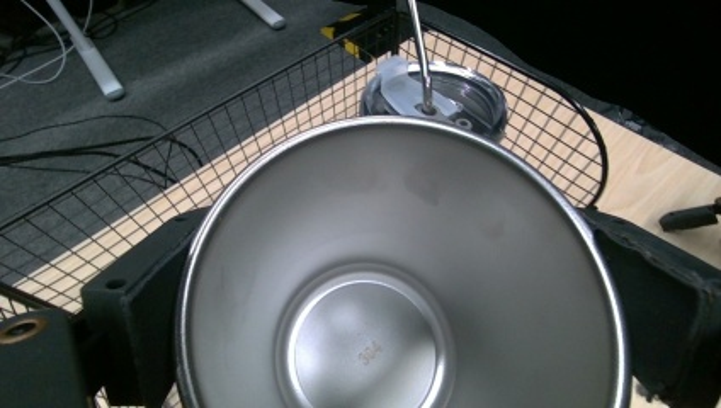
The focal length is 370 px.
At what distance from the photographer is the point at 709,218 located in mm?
336

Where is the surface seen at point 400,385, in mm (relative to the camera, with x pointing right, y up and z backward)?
(10, -48, -97)

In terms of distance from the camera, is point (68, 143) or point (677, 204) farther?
point (68, 143)

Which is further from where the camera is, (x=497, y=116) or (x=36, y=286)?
(x=36, y=286)

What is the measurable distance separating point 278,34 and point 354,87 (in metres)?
1.357

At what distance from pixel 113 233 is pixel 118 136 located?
113.4cm

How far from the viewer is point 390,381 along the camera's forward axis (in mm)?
97

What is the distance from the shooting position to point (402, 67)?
0.236 metres

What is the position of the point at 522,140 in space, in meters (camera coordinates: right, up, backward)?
(0.192, 0.076, -0.435)

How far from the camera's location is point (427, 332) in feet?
0.332

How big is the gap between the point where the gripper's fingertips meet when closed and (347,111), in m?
0.375

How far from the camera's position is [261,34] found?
165.0 centimetres

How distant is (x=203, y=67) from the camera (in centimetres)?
151.8

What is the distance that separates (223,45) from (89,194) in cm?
85.3

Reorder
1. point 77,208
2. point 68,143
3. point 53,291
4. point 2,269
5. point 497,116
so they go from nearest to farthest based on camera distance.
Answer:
point 497,116
point 53,291
point 2,269
point 77,208
point 68,143

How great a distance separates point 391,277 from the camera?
0.104m

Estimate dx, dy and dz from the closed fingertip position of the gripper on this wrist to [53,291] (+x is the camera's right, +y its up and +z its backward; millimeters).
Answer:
(-290, -72, -220)

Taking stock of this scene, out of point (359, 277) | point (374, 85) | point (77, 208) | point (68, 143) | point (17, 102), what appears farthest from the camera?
point (17, 102)

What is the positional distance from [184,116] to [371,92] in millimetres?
1326

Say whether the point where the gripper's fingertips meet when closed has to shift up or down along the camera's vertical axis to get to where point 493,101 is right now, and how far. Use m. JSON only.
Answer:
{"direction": "up", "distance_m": 0.068}

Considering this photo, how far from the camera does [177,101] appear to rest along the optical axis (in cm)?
140.1

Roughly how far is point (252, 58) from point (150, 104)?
0.446 m

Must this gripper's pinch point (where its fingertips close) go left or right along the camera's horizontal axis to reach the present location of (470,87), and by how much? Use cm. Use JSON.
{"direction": "right", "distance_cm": 5.8}

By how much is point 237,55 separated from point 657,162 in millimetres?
1552

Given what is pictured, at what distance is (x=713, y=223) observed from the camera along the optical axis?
1.112ft

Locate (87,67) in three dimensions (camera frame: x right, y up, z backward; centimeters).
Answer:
(-113.1, 56.8, -151.5)
